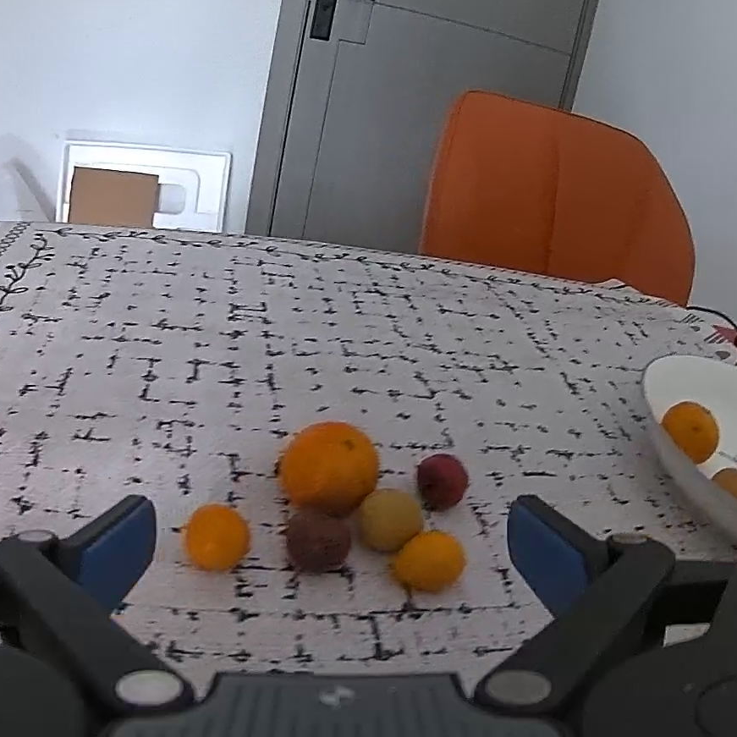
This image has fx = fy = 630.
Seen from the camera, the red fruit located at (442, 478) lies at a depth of 27.6 centimetres.
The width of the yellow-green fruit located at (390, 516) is 2.7 centimetres.
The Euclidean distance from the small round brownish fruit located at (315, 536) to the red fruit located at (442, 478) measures 7.2 centimetres.
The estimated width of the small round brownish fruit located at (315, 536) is 2.5 centimetres.
